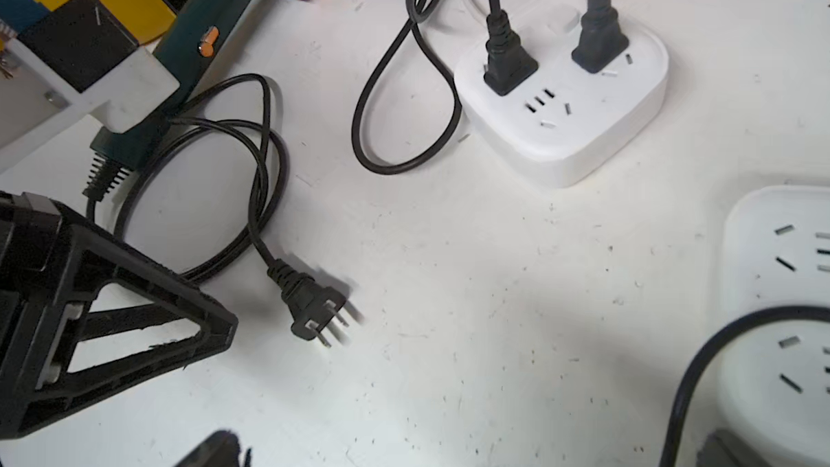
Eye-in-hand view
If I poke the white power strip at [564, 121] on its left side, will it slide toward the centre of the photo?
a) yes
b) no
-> b) no
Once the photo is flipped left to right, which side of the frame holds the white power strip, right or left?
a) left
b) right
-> a) left
